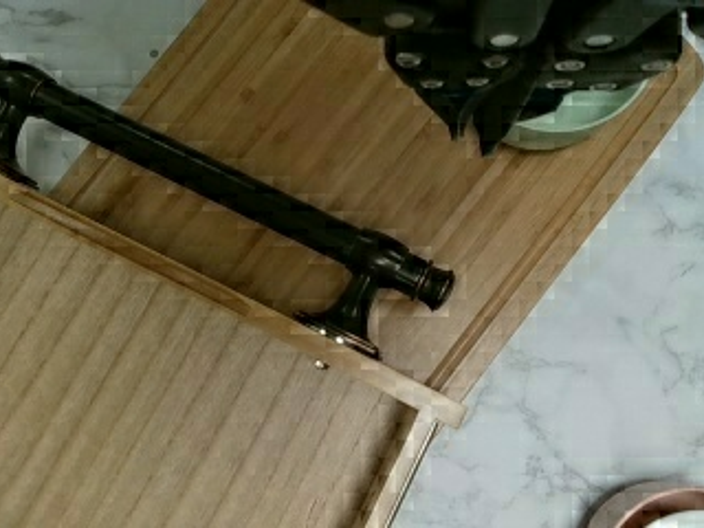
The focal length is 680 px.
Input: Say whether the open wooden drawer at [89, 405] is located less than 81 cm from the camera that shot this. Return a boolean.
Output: True
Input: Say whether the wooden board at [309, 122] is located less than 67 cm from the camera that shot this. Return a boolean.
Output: True
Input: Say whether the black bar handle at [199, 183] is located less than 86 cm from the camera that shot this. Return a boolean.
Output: True
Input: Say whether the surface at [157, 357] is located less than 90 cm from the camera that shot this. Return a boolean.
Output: True
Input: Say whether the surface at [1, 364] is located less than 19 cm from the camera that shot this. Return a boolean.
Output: False
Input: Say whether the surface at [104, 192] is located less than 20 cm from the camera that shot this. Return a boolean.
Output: False
